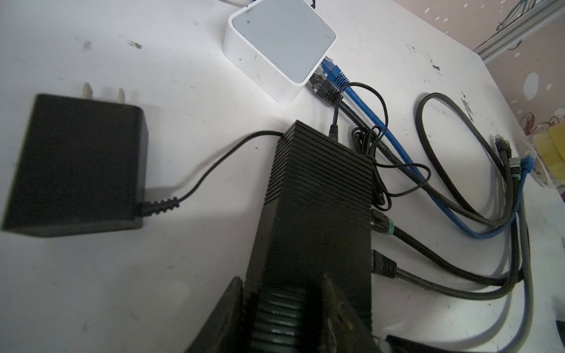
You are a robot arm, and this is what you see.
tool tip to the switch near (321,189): 5.3 centimetres.
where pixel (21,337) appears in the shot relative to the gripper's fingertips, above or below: Below.
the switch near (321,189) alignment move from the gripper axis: 2.5 centimetres right and 2.7 centimetres up.
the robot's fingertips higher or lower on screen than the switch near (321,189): Lower.
